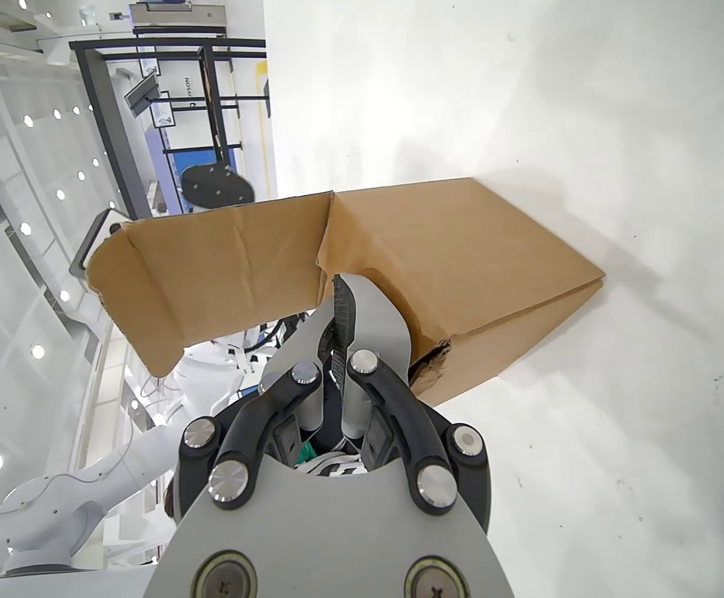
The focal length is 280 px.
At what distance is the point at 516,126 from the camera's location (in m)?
0.125

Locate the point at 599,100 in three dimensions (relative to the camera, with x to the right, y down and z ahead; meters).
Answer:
(0.084, -0.069, 0.095)

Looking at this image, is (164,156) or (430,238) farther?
(164,156)

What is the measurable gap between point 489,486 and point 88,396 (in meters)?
5.493

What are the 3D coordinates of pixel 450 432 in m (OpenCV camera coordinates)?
(0.022, 0.035, 0.076)

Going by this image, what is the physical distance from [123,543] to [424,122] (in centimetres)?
494.2

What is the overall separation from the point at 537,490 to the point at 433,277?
154mm

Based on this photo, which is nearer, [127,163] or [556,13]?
[556,13]

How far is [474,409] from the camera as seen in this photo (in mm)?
197

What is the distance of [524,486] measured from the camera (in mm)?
171

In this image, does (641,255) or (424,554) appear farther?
(641,255)

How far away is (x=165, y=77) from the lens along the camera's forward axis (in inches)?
134.64

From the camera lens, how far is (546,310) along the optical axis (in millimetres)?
99

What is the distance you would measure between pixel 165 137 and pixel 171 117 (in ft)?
1.029

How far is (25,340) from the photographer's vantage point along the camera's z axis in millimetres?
3017

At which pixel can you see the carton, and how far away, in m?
[451,264], 0.102 m

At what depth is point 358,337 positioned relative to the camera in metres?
0.091

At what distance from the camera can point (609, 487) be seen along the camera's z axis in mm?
126
